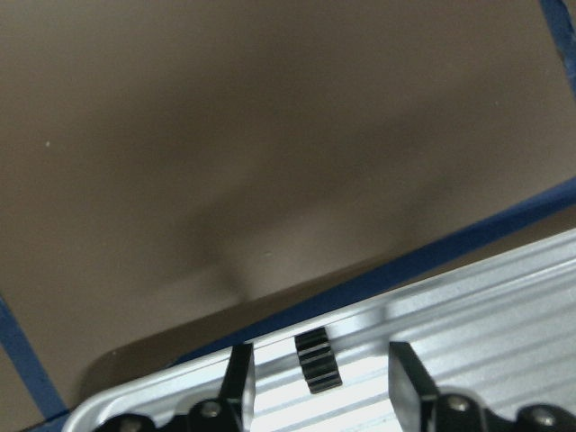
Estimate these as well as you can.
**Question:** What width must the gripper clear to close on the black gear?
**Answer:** It's about 1.3 cm across.

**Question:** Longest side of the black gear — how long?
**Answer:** I'd say 2.1 cm.

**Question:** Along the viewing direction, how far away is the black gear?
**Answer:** Depth: 15.0 cm.

